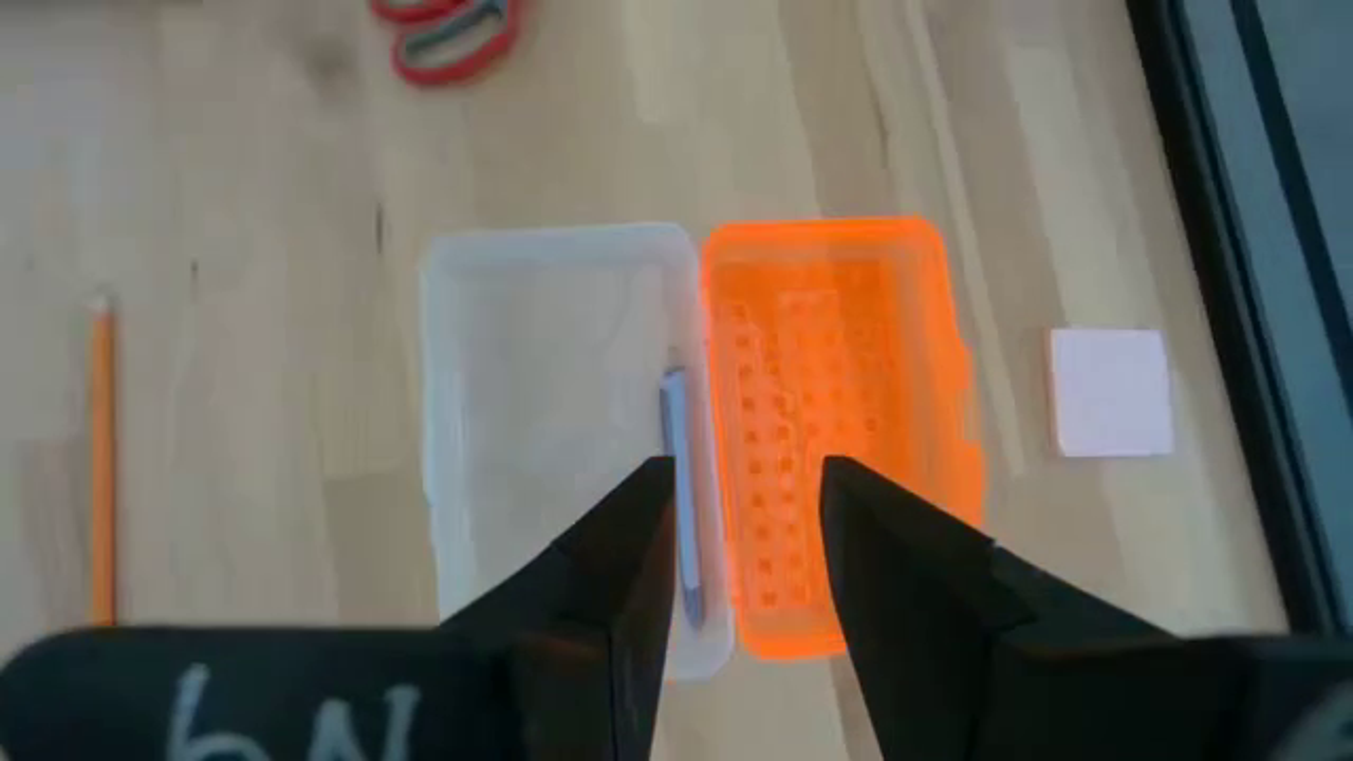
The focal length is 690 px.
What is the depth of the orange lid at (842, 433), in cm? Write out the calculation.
Actual size ≈ 14.6 cm
Opposite edges: (719, 445), (972, 422)
Size in the image = √((972 - 719)² + (445 - 422)²) = 254 px
Depth = focal length × actual size / size in the image = 690 × 14.6 / 254 = 39.7 cm
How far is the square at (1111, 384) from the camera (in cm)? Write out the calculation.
Actual size ≈ 7.5 cm
Opposite edges: (1111, 330), (1111, 455)
Size in the image = 455 - 330 = 125 px
Depth = focal length × actual size / size in the image = 690 × 7.5 / 125 = 41.4 cm
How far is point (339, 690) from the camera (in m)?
0.035
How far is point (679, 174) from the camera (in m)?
0.383
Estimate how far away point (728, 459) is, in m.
0.364
